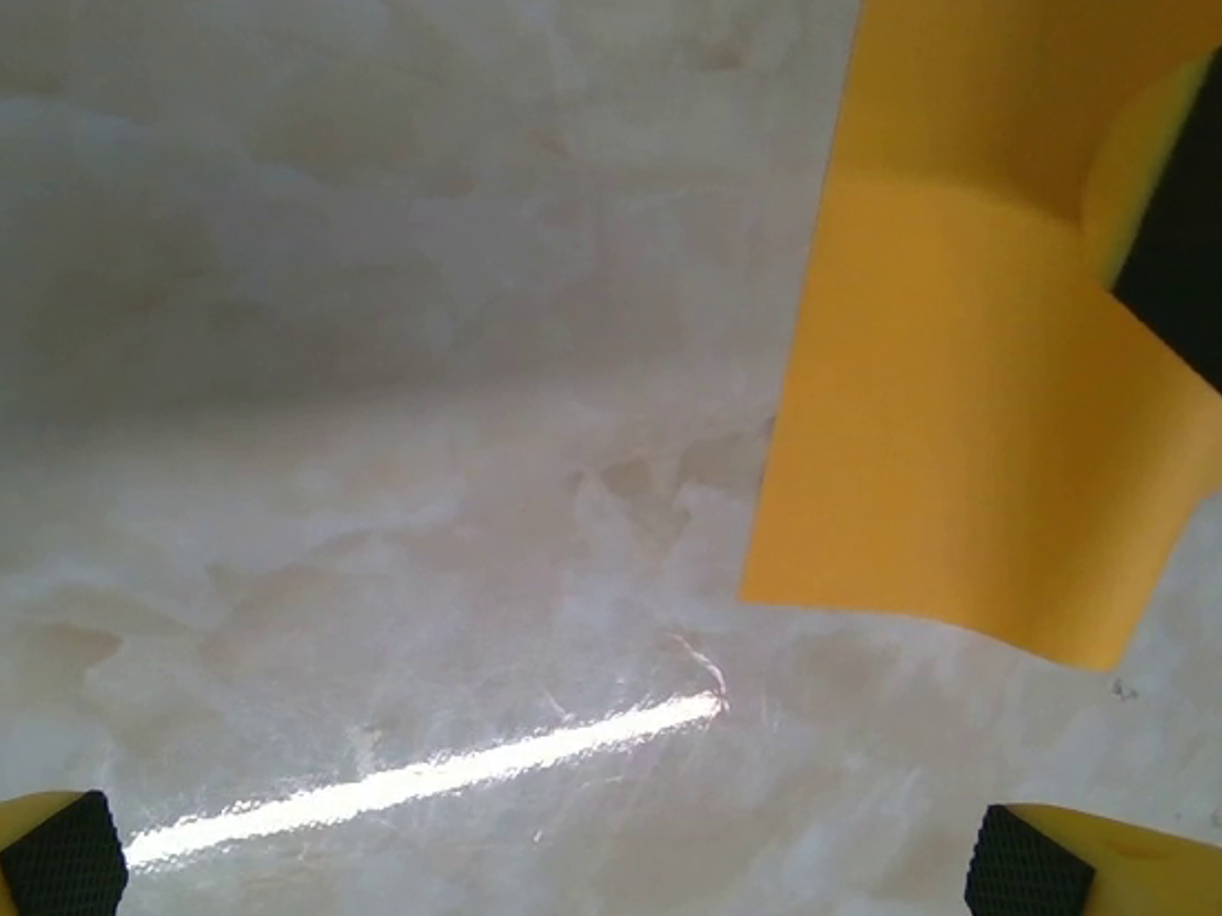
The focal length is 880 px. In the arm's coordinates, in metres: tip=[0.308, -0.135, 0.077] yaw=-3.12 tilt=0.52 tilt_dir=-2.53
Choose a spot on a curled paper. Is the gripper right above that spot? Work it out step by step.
Curled paper: at (963, 406)
Spot straight below the gripper: (384, 661)
Gap right in the picture ≈ 0.131 m
Gap up in the picture ≈ 0.042 m
Picture right, in the arm's axes = (cos(yaw), sin(yaw)) = (cos(-3.12), sin(-3.12)) = (-1.000, -0.022)
Picture up, in the arm's axes = (-sin(yaw), cos(yaw)) = (0.022, -1.000)
Move = gap right · picture right + gap up · picture up = 0.131 · (-1.000, -0.022) + 0.042 · (0.022, -1.000) = (-0.130, -0.045) m
Goal = tip + move = (0.308, -0.135) + (-0.130, -0.045) = (0.178, -0.180) m
Length of the move = √((-0.130)² + (-0.045)²) = 0.138 m
Lined up (within 0.02 m)? 0.138 ≥ 0.02, so no
